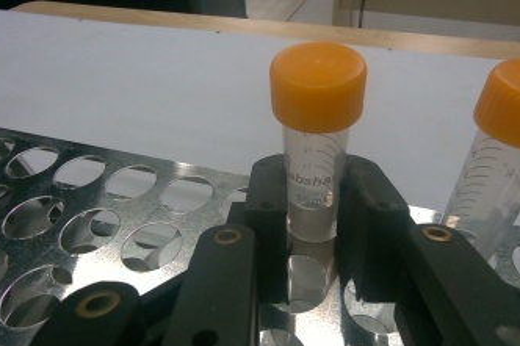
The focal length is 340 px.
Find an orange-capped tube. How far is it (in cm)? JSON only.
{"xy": [317, 68], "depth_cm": 7.0}
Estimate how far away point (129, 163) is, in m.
0.135
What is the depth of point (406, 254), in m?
0.076
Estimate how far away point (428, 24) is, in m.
1.988
